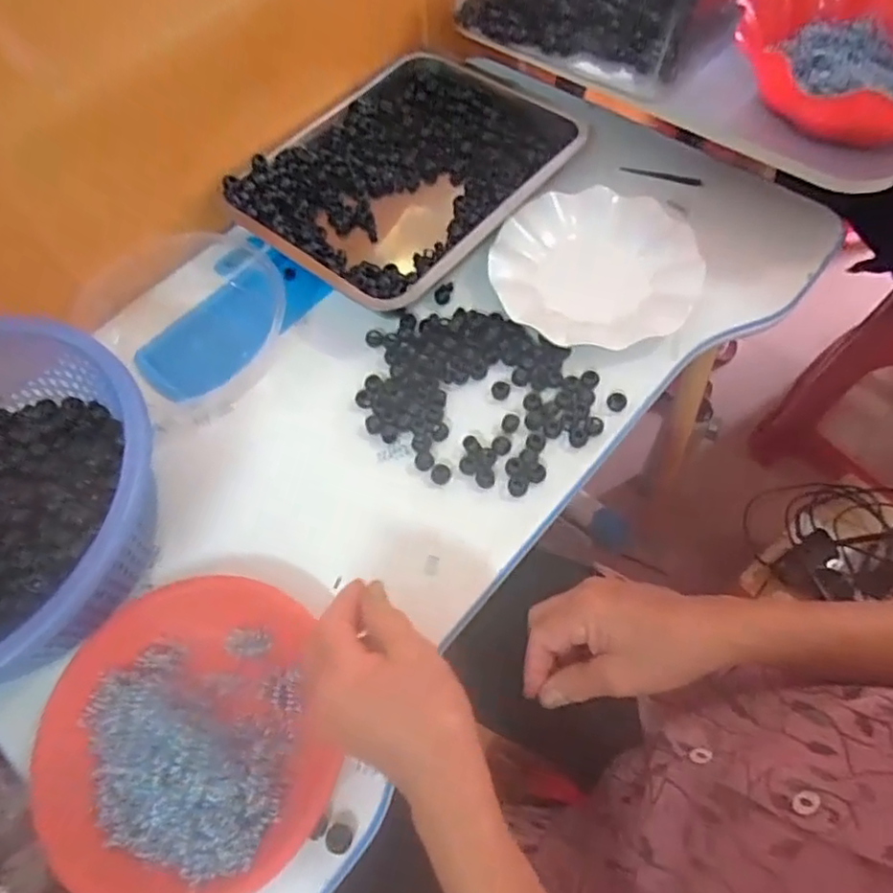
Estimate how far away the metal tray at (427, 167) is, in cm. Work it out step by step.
Opposite edges: (224, 197), (585, 131)
Real size: about 36.3 cm
Size in the image = sqrt((585 - 224)^2 + (197 - 131)^2) = 367 px
Focal length: about 640 px
Distance = focal length * real size / size in the image = 640 * 36.3 / 367 = 63.3 cm
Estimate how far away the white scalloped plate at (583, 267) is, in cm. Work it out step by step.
Opposite edges: (488, 267), (705, 267)
Real size: about 19.8 cm
Size in the image = 705 - 488 = 217 px
Distance = focal length * real size / size in the image = 640 * 19.8 / 217 = 58.4 cm
